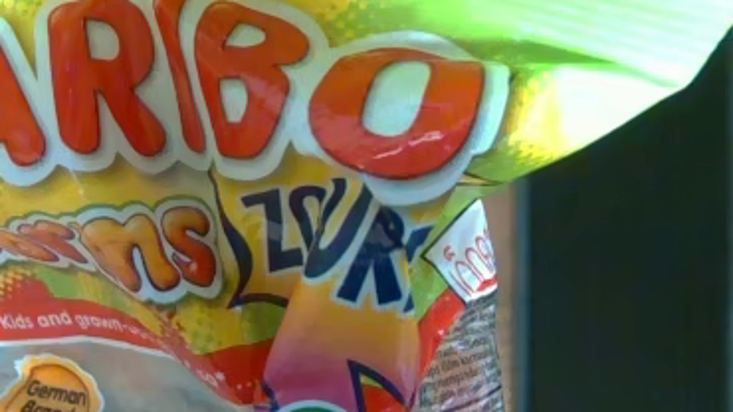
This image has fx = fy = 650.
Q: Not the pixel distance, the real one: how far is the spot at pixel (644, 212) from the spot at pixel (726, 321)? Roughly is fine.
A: 3 centimetres.
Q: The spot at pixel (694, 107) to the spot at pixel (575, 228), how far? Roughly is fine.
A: 5 centimetres.
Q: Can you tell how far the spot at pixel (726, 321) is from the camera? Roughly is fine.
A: 13 centimetres.
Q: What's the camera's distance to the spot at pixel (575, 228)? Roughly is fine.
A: 18 centimetres.
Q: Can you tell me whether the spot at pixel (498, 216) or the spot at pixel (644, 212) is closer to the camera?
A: The spot at pixel (644, 212).
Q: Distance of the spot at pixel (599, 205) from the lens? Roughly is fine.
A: 17 centimetres.
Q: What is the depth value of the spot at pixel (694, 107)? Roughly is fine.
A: 14 centimetres.
